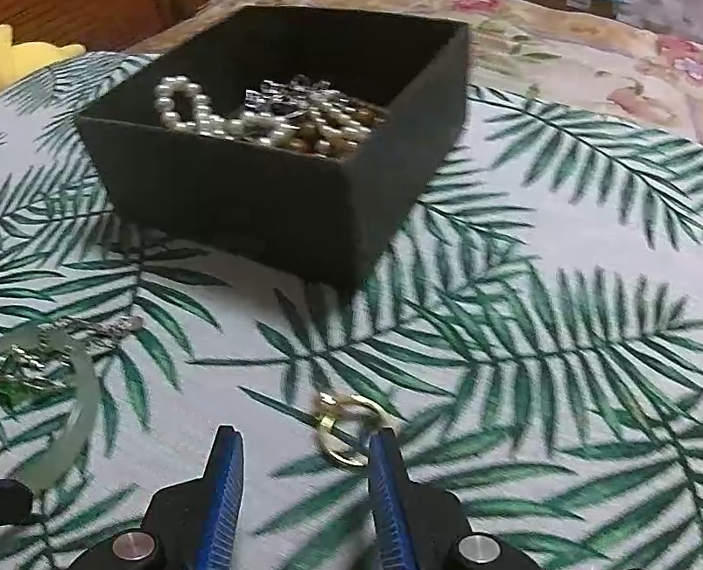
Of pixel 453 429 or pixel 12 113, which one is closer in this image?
pixel 453 429

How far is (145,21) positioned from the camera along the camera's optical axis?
46.84 inches

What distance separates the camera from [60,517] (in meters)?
0.14

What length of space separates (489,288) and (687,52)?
1.26 m

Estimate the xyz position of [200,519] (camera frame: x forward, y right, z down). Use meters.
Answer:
(0.085, -0.026, 0.041)

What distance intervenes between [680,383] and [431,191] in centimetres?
12.8

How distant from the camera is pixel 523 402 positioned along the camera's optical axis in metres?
0.16

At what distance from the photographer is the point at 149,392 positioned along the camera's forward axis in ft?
0.56

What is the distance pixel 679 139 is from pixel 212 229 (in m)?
0.24

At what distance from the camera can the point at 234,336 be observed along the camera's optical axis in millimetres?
183

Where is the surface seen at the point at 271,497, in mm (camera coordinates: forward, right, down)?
(143, -22, 60)

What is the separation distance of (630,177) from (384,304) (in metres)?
0.14

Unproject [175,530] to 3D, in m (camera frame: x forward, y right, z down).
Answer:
(0.081, -0.029, 0.042)

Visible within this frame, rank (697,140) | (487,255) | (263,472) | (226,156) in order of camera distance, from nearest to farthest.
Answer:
(263,472) < (226,156) < (487,255) < (697,140)

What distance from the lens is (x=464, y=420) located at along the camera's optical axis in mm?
155

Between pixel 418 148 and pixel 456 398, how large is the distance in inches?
3.78

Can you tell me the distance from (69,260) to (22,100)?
250 mm

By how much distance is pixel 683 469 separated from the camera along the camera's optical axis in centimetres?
13.5

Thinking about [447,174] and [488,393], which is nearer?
[488,393]

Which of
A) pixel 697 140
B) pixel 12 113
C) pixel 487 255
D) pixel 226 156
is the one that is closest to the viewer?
pixel 226 156

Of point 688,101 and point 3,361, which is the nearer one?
point 3,361

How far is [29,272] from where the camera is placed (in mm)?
216

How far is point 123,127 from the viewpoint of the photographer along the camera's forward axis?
0.18m
